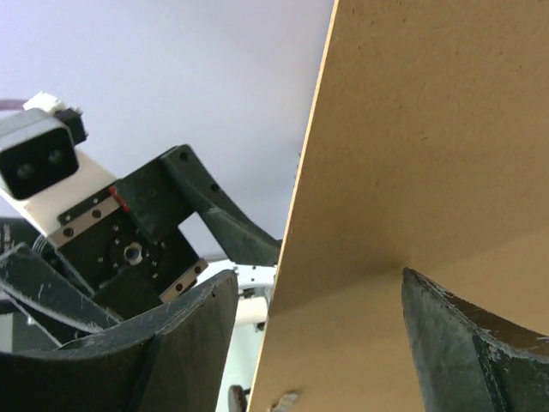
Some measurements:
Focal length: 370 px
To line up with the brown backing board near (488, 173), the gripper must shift right.
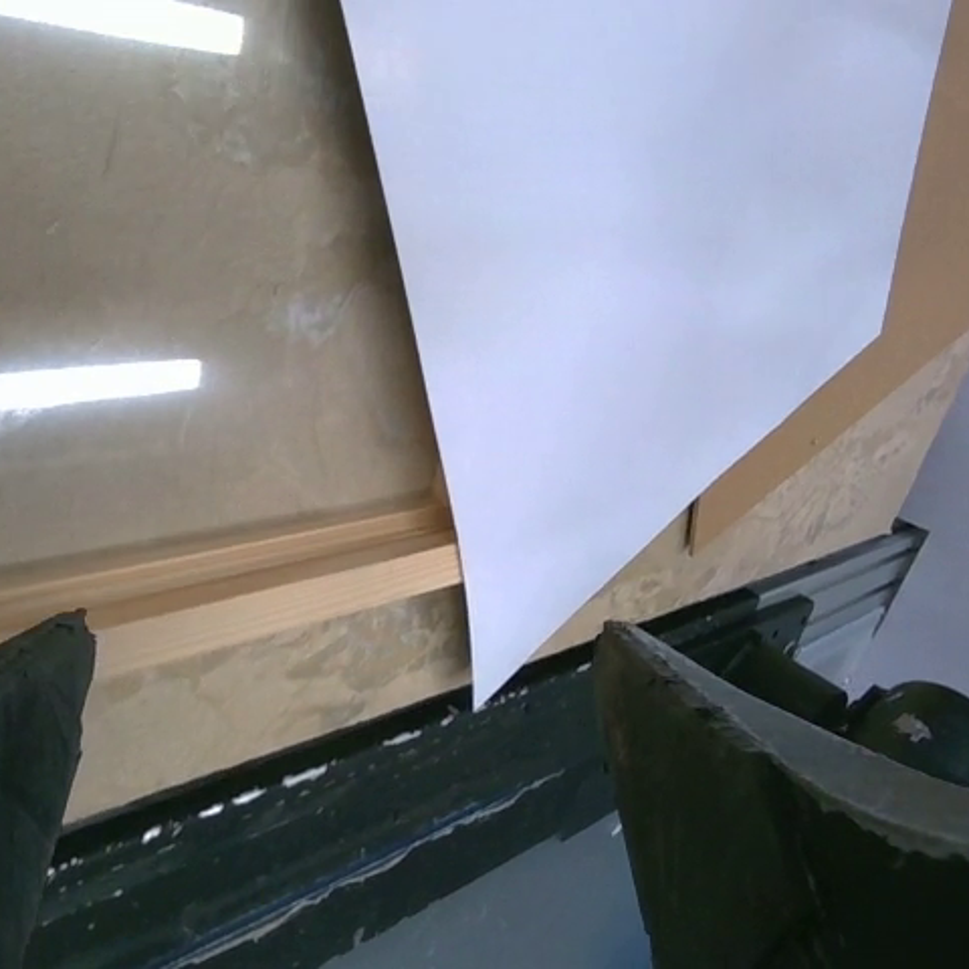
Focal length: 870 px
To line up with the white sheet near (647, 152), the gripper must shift right.
